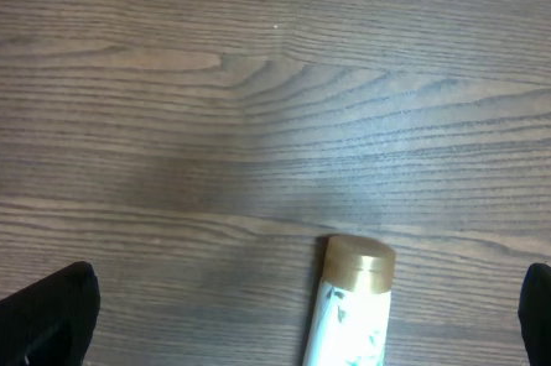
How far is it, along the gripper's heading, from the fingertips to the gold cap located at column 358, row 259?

approx. 130 millimetres

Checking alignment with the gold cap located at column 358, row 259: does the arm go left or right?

right

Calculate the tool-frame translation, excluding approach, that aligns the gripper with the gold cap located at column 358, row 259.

right by 36 millimetres / down by 109 millimetres

